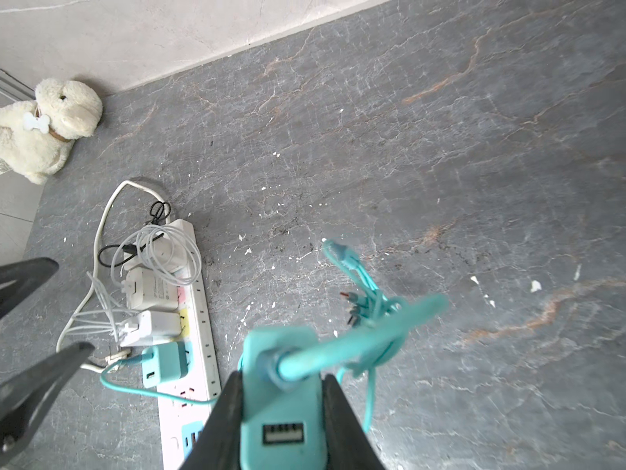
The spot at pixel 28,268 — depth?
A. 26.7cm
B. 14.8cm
B. 14.8cm

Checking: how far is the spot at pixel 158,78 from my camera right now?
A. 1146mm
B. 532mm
B. 532mm

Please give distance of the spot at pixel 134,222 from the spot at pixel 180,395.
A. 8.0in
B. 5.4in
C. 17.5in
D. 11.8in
D. 11.8in

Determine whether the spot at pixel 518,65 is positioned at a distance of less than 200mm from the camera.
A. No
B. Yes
A. No

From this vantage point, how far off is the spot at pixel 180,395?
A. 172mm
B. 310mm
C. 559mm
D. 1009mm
B. 310mm

